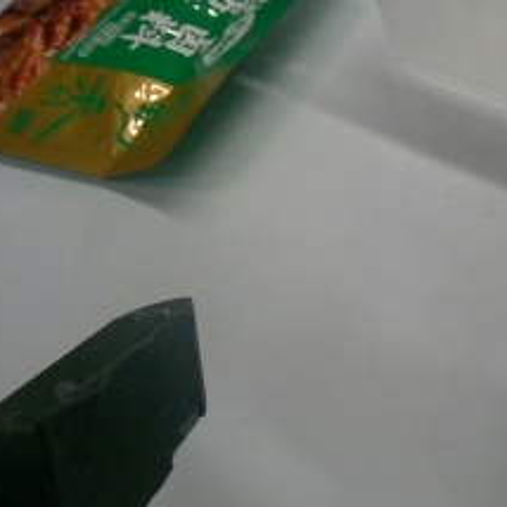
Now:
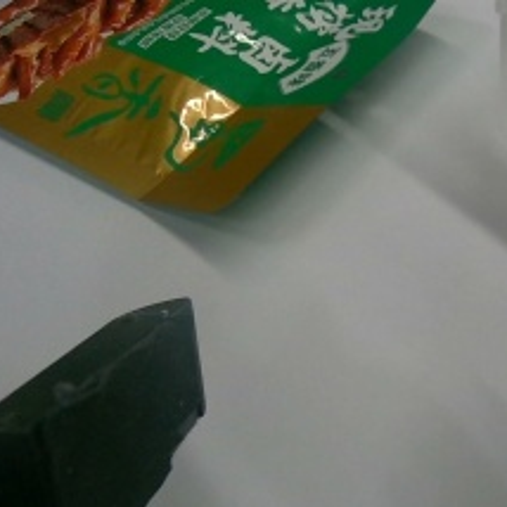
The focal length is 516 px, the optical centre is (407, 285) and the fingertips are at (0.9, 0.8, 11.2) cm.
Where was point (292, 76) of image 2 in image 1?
[212, 51]
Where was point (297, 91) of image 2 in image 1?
[215, 61]
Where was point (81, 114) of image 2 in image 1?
[42, 123]
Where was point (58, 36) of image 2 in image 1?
[9, 64]
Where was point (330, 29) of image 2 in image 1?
[240, 7]
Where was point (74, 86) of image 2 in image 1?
[32, 101]
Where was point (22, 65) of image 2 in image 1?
out of view
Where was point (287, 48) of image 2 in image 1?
[206, 31]
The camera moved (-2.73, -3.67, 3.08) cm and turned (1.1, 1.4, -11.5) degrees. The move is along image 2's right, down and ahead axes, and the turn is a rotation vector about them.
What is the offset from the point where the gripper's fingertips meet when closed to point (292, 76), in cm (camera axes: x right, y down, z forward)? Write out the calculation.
In image 1: (212, 51)
Lens distortion: small
Corrected for the turn = (212, 51) rotated by (-1.1, -1.4, 11.5) degrees = (249, 26)
Parallax in y = 26 - 76 = -50 px
Pixels from centre = 26 - 285 = -259 px
Depth = (focal length * move down - pixels from centre * move ahead) / parallax = (516 * (-3.67) - (-259) * 3.08) / (-50) = (-1893.72 - (-797.72)) / (-50) = -1096 / (-50) = 21.9 cm
Right of the camera = (x - centre x) * depth / focal length = (292 - 407) * 21.9 / 516 = -4.9 cm
Down from the camera = (y - centre y) * depth / focal length = (76 - 285) * 21.9 / 516 = -8.9 cm
From the fingertips = (right, down, depth) - fingertips = (-4.9, -8.9, 21.9) - (0.9, 0.8, 11.2) = (-5.8, -9.7, 10.7) cm
Is that point where the fingertips would close? no
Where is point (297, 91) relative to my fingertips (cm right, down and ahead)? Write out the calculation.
In image 1: (215, 61)
Lens distortion: small
Corrected for the turn = (215, 61) rotated by (-1.1, -1.4, 11.5) degrees = (250, 36)
Parallax in y = 36 - 91 = -55 px
Pixels from centre = 36 - 285 = -249 px
Depth = (focal length * move down - pixels from centre * move ahead) / parallax = (516 * (-3.67) - (-249) * 3.08) / (-55) = (-1893.72 - (-766.92)) / (-55) = -1126.8 / (-55) = 20.5 cm
Right of the camera = (x - centre x) * depth / focal length = (297 - 407) * 20.5 / 516 = -4.4 cm
Down from the camera = (y - centre y) * depth / focal length = (91 - 285) * 20.5 / 516 = -7.7 cm
From the fingertips = (right, down, depth) - fingertips = (-4.4, -7.7, 20.5) - (0.9, 0.8, 11.2) = (-5.3, -8.5, 9.3) cm
Is that point where the fingertips would close? no
